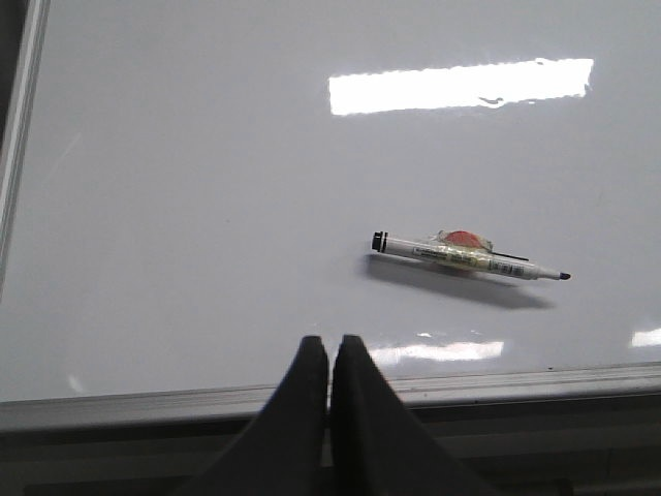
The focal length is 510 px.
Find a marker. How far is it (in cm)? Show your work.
Pixel: (460, 257)
Opposite edges: (373, 240), (567, 278)
Size in pixels = √((567 − 373)² + (278 − 240)²) = 198 px
Physical size ≈ 13.5 cm
Distance from the camera = focal length × physical size ÷ size in pixels = 510 × 13.5 ÷ 198 = 34.8 cm
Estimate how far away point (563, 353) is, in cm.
35.6
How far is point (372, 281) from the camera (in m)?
0.37
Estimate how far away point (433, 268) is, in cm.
37.3
